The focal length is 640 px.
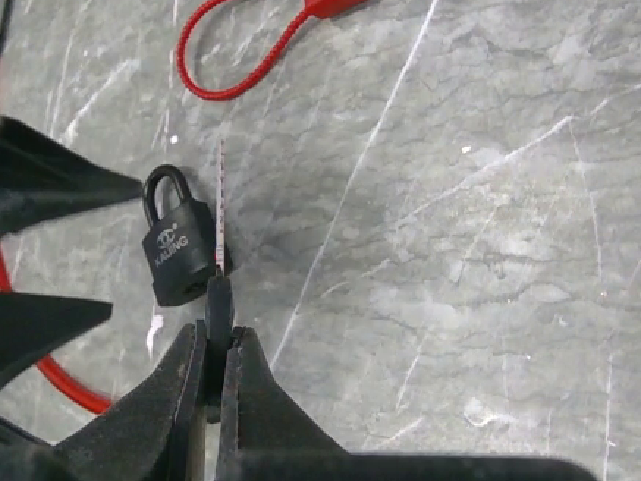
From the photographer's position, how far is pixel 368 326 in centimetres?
34.0

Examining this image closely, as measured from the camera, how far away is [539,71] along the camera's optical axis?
0.29 metres

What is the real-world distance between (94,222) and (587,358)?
0.35 meters

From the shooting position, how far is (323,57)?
14.09 inches

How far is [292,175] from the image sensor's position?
368 mm

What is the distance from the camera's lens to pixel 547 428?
0.29 m

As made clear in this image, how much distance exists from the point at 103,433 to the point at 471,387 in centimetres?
25.5

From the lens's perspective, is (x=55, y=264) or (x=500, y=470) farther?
(x=55, y=264)

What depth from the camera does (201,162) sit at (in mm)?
410

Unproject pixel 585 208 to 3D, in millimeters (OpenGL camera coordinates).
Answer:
(111, 13, -283)

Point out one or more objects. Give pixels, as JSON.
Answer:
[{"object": "key", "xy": [220, 208]}]

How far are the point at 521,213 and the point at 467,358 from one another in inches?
2.85

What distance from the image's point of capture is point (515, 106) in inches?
11.78

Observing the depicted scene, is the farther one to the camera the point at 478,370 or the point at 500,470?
the point at 478,370

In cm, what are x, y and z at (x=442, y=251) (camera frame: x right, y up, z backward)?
(5.8, -0.6, -31.8)

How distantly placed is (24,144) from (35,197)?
0.146 feet

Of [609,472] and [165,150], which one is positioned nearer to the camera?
[609,472]

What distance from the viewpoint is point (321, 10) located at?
1.132 ft
